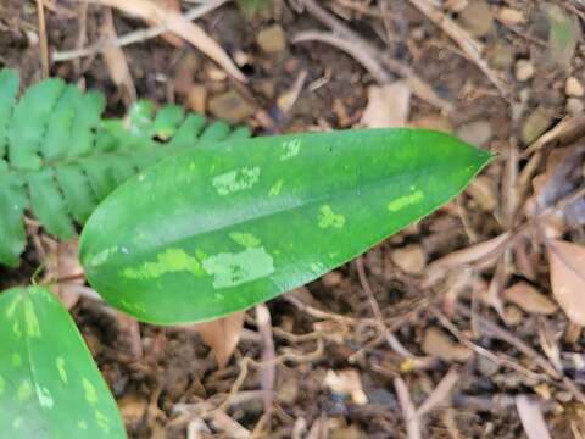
(1) I'd like the distance from the camera to the small pebble at column 230, row 107. I need it in millimeters. Reply in plain English.
Solution: It's 407 mm away.
(2) Estimate which is larger: the green leaf at column 263, row 217 or the small pebble at column 230, row 107. Reply in plain English.
Solution: In real life, the green leaf.
(3) How long is the dead leaf at column 267, row 356, measured along its longest visible side in millimeters? Reply in plain English.
Solution: Around 37 mm long.
(4) The green leaf at column 263, row 217: how wide in millimeters? Reply in plain English.
Solution: 46 mm wide.
(5) In this picture, how far from the camera is the green leaf at column 263, row 217 in millimeters? Reply in plain English.
Solution: Approximately 350 mm.
(6) Could you tell me the width of the small pebble at column 230, row 107 in millimeters? Reply in plain English.
Solution: The small pebble at column 230, row 107: about 11 mm.
